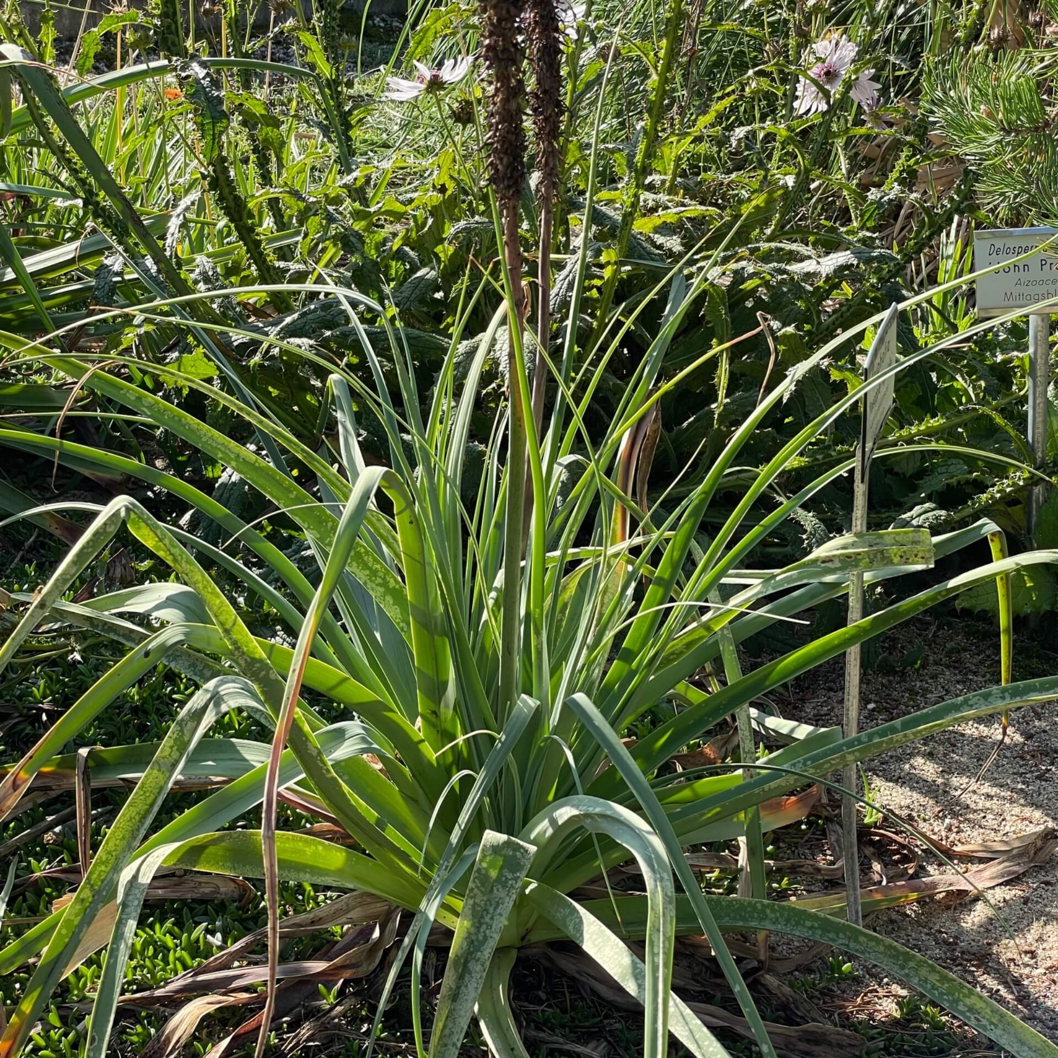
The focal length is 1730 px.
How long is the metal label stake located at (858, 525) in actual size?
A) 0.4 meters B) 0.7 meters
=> A
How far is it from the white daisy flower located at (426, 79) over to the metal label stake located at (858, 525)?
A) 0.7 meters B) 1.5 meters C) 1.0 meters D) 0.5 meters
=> A
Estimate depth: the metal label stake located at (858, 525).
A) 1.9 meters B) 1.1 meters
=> B
